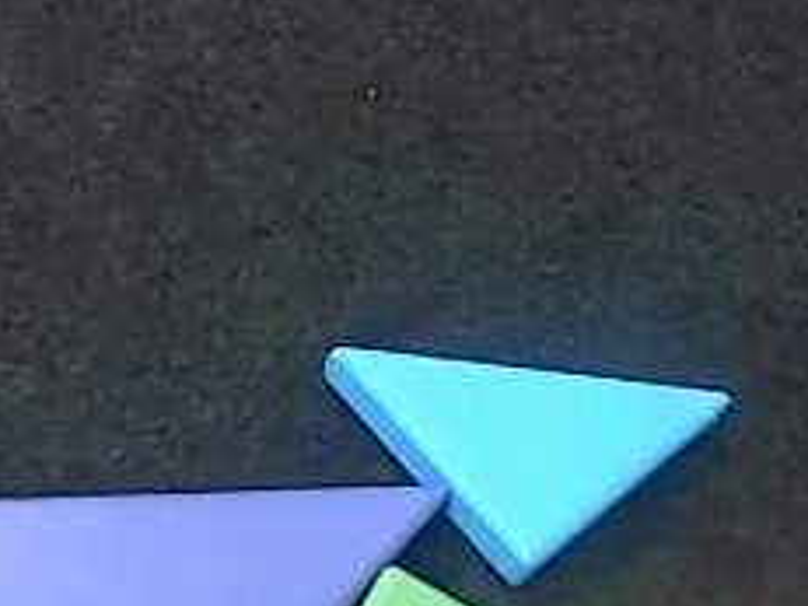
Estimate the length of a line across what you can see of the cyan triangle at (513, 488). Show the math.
True size ≈ 2.5 cm
Edge pixels: (503, 575), (528, 370)
Apparent size = sqrt((528 - 503)^2 + (575 - 370)^2) = 207 px
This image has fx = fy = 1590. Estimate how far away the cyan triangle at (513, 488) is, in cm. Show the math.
Distance from the camera = focal length * true size / apparent size = 1590 * 2.5 / 207 = 19.2 cm
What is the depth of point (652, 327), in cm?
19.6
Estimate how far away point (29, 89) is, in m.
0.200
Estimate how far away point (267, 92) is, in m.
0.203
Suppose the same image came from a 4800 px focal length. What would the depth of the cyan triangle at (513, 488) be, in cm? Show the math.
Distance from the camera = focal length * true size / apparent size = 4800 * 2.5 / 207 = 58.0 cm
